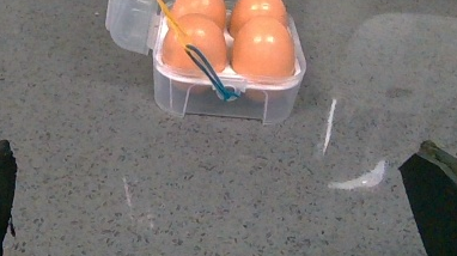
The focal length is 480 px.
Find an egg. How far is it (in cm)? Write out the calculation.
Position in the image: (259, 2)
Edge pixels: (231, 15), (283, 3)
Apparent size = sqrt((283 - 231)**2 + (15 - 3)**2) = 53 px
Physical size ~ 3.7 cm
Depth = focal length * physical size / apparent size = 480 * 3.7 / 53 = 33.5 cm
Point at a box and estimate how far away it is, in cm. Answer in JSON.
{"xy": [136, 26], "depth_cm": 29.7}
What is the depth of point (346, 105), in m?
0.339
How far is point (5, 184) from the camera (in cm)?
9.4
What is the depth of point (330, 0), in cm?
49.0
